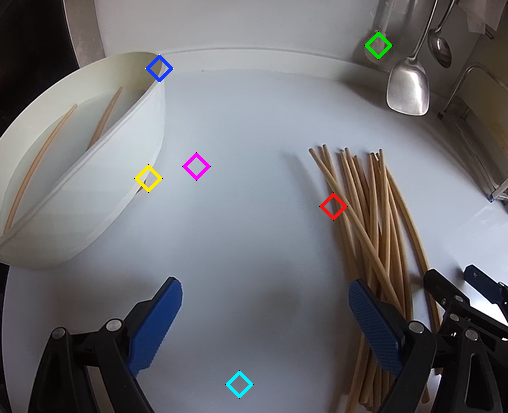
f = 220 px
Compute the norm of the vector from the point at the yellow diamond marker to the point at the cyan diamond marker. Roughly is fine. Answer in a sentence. I'd say 19 centimeters.
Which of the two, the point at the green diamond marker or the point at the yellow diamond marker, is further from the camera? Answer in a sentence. The more distant is the point at the green diamond marker.
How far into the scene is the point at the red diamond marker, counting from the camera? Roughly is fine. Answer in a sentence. I'd say 18 centimeters.
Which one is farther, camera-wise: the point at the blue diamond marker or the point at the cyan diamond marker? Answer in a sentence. The point at the blue diamond marker lies farther out.
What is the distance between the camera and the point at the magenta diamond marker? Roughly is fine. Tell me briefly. About 20 centimeters from the camera.
